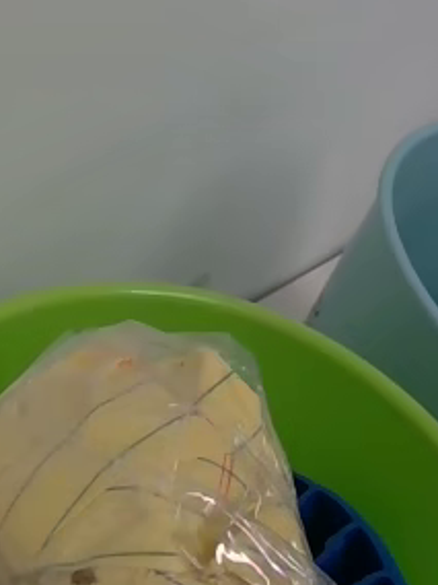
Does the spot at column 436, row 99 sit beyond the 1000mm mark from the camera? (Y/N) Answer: N
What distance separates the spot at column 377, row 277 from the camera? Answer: 26.5cm
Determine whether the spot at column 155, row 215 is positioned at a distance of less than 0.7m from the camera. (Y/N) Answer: Y
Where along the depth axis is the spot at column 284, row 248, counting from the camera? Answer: 50.7cm
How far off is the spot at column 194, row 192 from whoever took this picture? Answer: 37.9cm
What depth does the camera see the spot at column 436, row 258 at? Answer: 37.2cm
